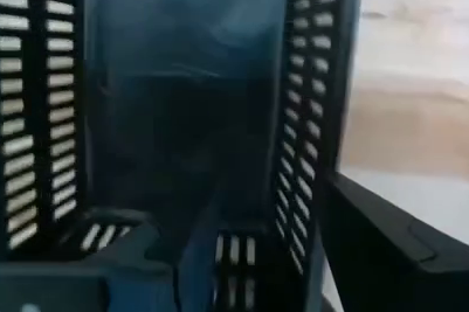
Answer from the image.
How much should the hand move up or down, in its own frame, to line up with the black basket located at <159, 20>, in mm?
40 mm up.
What's the lateral misalignment of the black basket located at <159, 20> relative to the jaws, in mm?
42 mm left.
Suppose you drive the end effector forward by 100 mm. Would you still come up short of the black basket located at <159, 20>?
Nope.
